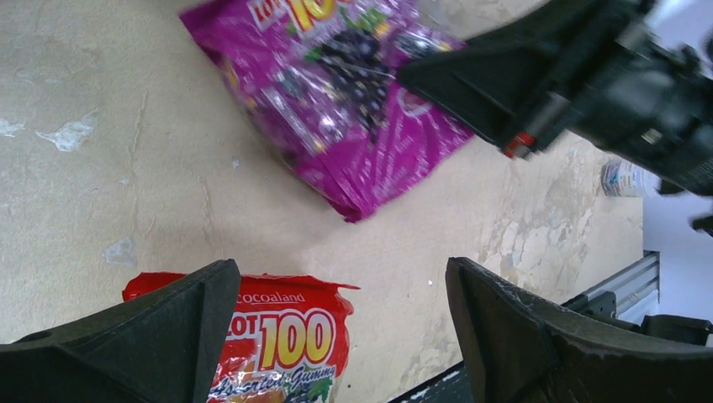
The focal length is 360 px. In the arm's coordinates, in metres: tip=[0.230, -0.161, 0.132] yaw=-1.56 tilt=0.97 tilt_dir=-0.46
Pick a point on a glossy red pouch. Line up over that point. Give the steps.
Glossy red pouch: at (277, 336)
Spot straight below the gripper: (251, 240)
Offset right in the picture ≈ -0.009 m (measured in the arm's xy plane; from this camera angle, the point appears right of the landing spot)
Offset up in the picture ≈ -0.042 m
Picture right, in the arm's axes = (cos(yaw), sin(yaw)) = (cos(-1.56), sin(-1.56)) = (0.011, -1.000)
Picture up, in the arm's axes = (-sin(yaw), cos(yaw)) = (1.000, 0.011)
Move = offset right × picture right + offset up × picture up = -0.009 × (0.011, -1.000) + (-0.042) × (1.000, 0.011) = (-0.042, 0.009) m
Goal = tip + move = (0.230, -0.161) + (-0.042, 0.009) = (0.188, -0.152) m
Length of the move = √((-0.042)² + 0.009²) = 0.043 m
Lined up to begin with (within 0.02 m)? 0.043 ≥ 0.02, so no
